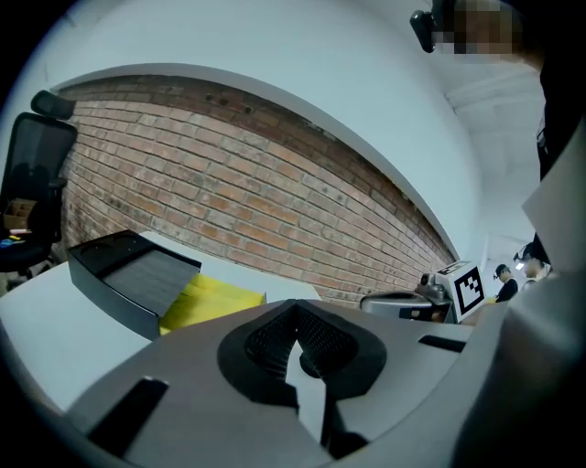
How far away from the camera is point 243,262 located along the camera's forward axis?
22.48 inches

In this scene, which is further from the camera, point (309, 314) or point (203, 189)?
point (203, 189)

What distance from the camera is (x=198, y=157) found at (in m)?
0.44

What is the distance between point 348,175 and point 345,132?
205mm

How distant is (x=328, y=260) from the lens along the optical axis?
0.68 m

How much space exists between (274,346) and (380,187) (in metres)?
0.84

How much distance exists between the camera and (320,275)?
0.68 m

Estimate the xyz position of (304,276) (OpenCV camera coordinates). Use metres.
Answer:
(0.050, 0.212, 0.658)

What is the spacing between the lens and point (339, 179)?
60.3 cm

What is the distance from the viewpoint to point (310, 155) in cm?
55.0

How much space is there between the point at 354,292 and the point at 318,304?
2.712ft

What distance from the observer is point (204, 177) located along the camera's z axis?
0.47 metres

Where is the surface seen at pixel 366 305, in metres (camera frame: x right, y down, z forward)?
(0.107, 0.107, 0.177)

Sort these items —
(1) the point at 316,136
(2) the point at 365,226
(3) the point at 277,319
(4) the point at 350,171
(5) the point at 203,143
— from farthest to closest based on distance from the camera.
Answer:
(2) the point at 365,226, (4) the point at 350,171, (1) the point at 316,136, (5) the point at 203,143, (3) the point at 277,319

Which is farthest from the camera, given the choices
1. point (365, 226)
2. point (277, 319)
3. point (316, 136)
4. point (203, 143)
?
point (365, 226)

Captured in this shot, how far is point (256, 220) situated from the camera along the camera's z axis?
1.809 ft

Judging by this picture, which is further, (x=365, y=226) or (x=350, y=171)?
(x=365, y=226)

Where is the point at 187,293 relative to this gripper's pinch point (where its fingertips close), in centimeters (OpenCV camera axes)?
(-27.5, 9.8, 16.8)

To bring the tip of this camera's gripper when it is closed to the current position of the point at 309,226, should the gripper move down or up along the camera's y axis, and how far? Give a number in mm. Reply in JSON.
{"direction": "up", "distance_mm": 86}

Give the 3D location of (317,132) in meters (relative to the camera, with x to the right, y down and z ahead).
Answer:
(0.103, -0.450, 0.533)

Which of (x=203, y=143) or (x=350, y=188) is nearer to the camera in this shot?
(x=203, y=143)

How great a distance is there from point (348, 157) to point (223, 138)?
558 millimetres

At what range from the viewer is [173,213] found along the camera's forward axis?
458mm

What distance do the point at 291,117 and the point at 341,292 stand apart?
933 millimetres

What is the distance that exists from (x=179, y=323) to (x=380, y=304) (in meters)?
0.36

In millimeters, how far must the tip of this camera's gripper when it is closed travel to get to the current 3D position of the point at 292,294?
447

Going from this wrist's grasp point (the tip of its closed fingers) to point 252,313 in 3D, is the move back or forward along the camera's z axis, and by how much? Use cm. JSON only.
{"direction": "back", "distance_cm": 2.9}
